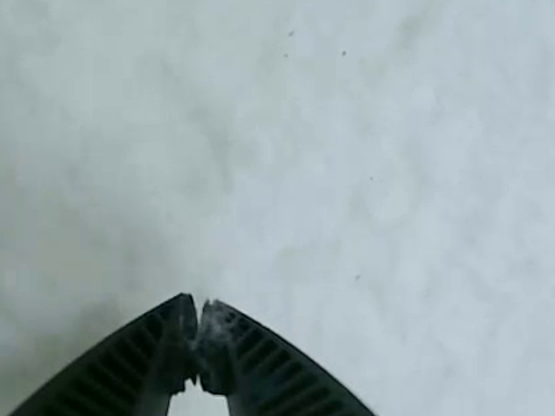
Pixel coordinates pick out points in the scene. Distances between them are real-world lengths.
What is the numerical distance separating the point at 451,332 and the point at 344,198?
0.049m

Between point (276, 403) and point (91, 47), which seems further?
point (91, 47)

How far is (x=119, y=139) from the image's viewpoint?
0.157 meters

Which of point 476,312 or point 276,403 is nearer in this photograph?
point 276,403

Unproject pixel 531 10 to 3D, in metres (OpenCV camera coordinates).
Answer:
(0.078, -0.060, 0.195)

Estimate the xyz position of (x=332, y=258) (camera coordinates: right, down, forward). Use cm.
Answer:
(1.6, 1.4, 17.1)

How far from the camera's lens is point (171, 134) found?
164mm

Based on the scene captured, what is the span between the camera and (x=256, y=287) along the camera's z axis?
0.533 feet

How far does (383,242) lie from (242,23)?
0.074 metres

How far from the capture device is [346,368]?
16.7 cm

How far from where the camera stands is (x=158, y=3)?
0.166 meters

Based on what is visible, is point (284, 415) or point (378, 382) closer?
point (284, 415)

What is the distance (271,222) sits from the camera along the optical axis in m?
0.168

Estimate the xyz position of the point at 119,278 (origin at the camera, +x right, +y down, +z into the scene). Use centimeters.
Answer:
(-4.1, 1.8, 15.5)

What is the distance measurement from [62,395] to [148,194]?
0.225 ft

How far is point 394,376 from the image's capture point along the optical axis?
0.552ft

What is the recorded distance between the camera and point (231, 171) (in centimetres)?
16.7

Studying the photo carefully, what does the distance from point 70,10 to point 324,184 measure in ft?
0.273

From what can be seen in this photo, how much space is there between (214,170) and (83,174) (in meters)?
0.035

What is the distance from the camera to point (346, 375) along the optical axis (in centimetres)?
16.7
